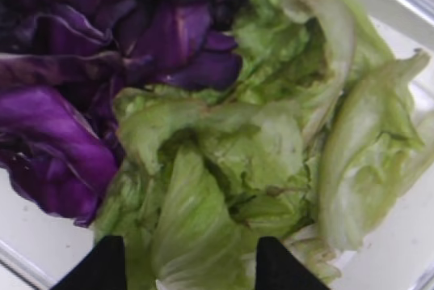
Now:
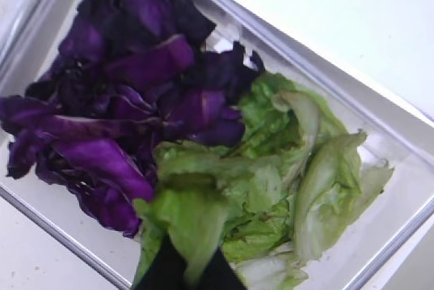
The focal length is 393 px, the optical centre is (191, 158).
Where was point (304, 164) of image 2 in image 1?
[331, 109]
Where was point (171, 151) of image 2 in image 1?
[137, 101]
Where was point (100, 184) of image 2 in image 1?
[38, 152]
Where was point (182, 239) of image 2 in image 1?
moved
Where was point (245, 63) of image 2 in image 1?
out of view
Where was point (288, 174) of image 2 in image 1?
[308, 125]
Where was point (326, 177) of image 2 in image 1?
[367, 127]
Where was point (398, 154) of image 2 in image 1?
out of view
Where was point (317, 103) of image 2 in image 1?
[352, 9]
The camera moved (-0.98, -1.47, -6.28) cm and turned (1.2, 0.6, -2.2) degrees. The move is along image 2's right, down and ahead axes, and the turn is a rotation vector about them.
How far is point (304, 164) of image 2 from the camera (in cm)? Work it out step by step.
Match in image 1: (331, 109)
Lens distortion: small
Corrected for the turn = (331, 109) rotated by (-1.2, -0.6, 2.2) degrees = (328, 123)
Shift in y = 123 - 164 = -41 px
Pixels from centre = 123 - 158 = -35 px
Depth = (focal length * move down - pixels from centre * move ahead) / shift = (393 * (-1.47) - (-35) * (-6.28)) / (-41) = (-577.71 - 219.8) / (-41) = -797.51 / (-41) = 19.5 cm
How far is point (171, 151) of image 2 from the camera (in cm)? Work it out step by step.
Match in image 1: (137, 101)
Lens distortion: small
Corrected for the turn = (137, 101) rotated by (-1.2, -0.6, 2.2) degrees = (135, 107)
Shift in y = 107 - 151 = -44 px
Pixels from centre = 107 - 158 = -51 px
Depth = (focal length * move down - pixels from centre * move ahead) / shift = (393 * (-1.47) - (-51) * (-6.28)) / (-44) = (-577.71 - 320.28) / (-44) = -897.99 / (-44) = 20.4 cm
